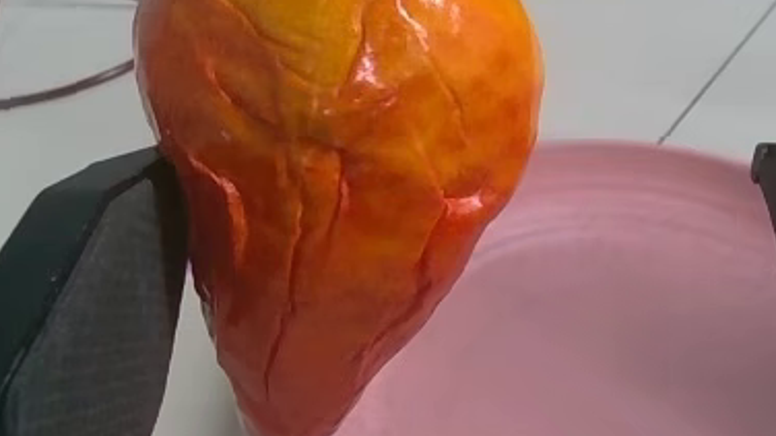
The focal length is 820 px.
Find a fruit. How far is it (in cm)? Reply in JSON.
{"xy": [333, 94], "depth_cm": 8.0}
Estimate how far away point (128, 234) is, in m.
0.079
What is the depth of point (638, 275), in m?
0.248
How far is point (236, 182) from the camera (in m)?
0.083
